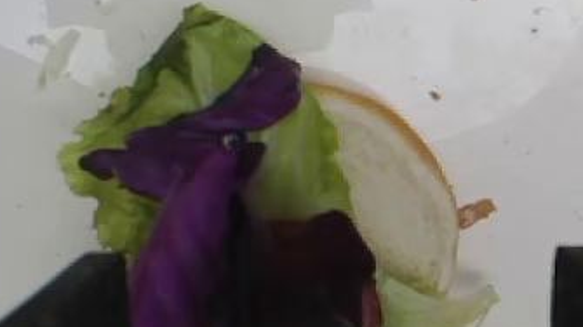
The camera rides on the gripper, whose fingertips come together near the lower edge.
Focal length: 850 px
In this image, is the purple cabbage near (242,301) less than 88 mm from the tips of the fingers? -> yep
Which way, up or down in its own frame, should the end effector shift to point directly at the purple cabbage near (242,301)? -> down
